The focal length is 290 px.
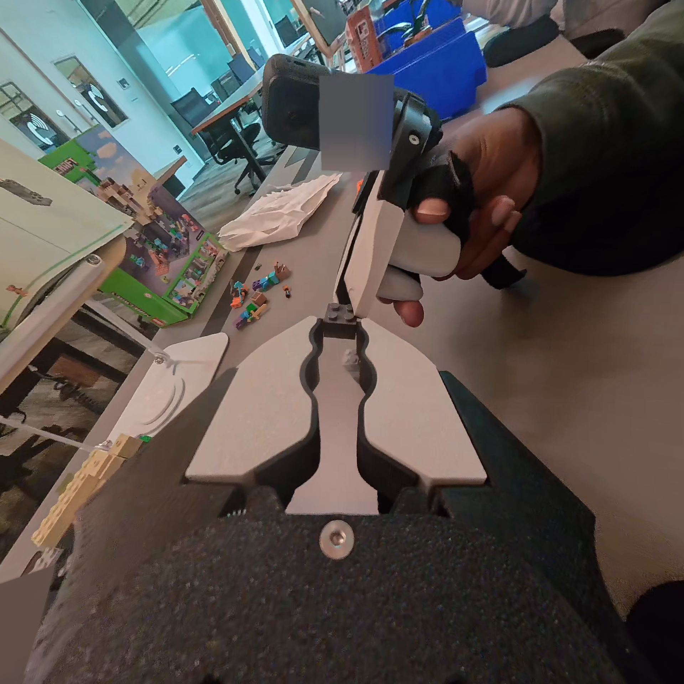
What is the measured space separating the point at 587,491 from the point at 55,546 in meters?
0.35

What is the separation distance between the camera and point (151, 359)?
0.50 m

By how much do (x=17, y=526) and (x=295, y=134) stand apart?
2507 millimetres

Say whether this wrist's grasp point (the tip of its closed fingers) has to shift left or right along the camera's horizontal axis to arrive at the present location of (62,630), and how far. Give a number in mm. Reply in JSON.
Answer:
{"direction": "left", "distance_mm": 39}

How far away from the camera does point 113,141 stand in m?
0.47

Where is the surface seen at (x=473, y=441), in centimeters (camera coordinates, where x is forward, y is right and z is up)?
(7.1, 3.3, -2.5)

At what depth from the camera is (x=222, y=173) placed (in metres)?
4.68

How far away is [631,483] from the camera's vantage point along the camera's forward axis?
0.519 ft

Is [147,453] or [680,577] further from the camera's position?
[680,577]

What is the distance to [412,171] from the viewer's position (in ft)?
0.47

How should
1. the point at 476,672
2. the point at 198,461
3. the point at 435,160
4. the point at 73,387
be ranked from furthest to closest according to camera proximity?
the point at 73,387, the point at 435,160, the point at 198,461, the point at 476,672

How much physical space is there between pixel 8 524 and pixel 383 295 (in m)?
2.62

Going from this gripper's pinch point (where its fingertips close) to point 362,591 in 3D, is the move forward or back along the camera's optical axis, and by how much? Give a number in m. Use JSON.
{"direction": "back", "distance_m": 0.100}

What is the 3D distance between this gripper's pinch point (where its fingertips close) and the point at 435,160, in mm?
102

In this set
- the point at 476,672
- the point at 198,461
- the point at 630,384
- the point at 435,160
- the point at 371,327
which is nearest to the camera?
the point at 476,672

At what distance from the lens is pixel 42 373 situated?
1.20 m

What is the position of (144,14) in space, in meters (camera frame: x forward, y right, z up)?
(4.213, -2.906, 4.804)

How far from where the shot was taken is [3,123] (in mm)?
3302

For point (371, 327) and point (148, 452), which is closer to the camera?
point (148, 452)

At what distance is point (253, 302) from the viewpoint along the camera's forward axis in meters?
0.44

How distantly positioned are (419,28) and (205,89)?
18.860 ft

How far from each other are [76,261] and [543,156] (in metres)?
0.43

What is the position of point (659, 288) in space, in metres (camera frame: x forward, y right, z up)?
(0.209, 0.231, 0.039)

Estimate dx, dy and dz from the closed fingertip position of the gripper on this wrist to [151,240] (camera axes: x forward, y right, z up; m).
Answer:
(0.338, -0.318, 0.161)

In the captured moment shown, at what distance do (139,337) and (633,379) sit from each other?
0.51 metres

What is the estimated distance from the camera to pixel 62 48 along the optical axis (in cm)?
374.2

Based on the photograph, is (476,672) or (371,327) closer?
(476,672)
